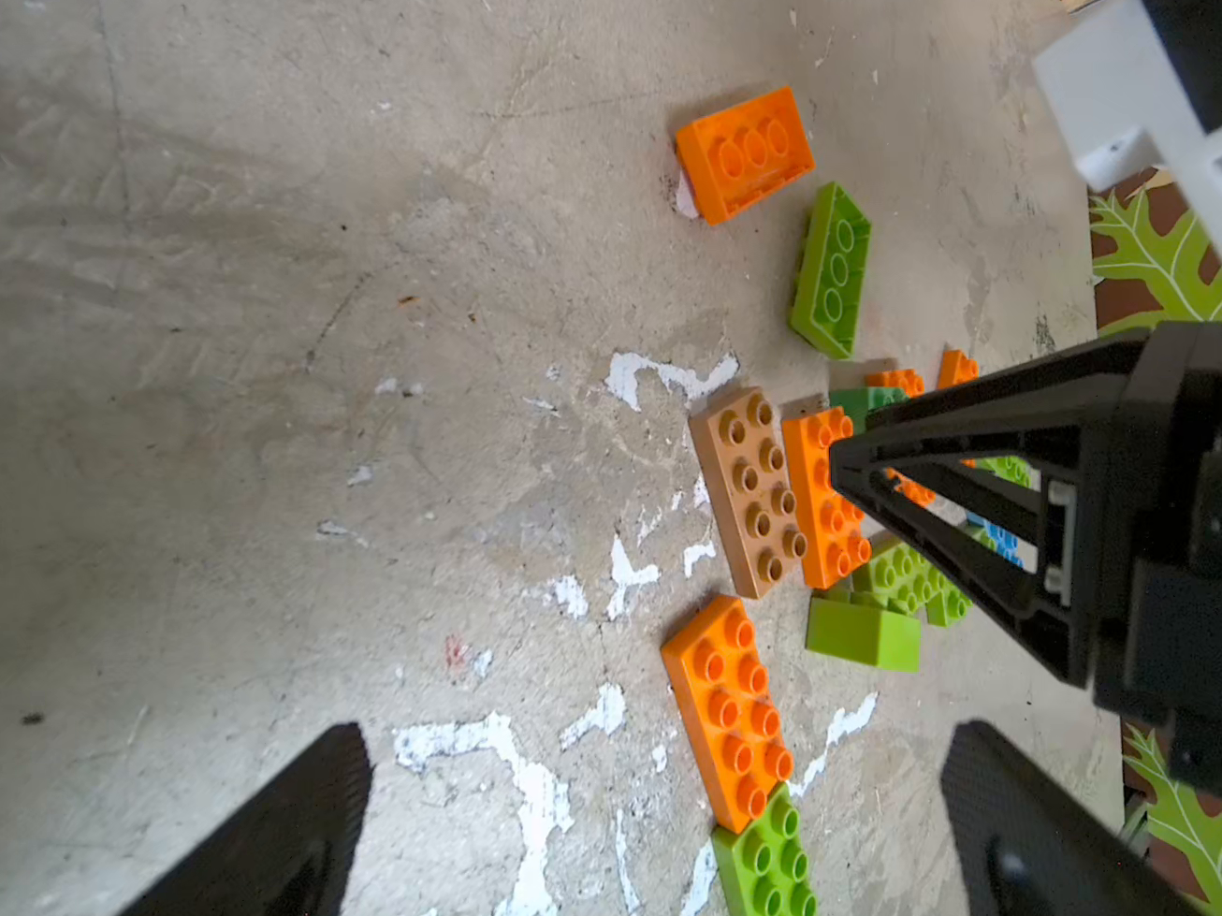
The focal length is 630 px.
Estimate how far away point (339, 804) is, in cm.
8.6
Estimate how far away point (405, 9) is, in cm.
15.7
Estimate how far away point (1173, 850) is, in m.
0.59
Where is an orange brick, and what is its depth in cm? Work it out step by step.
Pixel: (733, 731)
Edge pixels: (699, 614), (763, 810)
Apparent size = sqrt((763 - 699)**2 + (810 - 614)**2) = 206 px
Real size ~ 6.6 cm
Distance = focal length * real size / apparent size = 630 * 6.6 / 206 = 20.2 cm
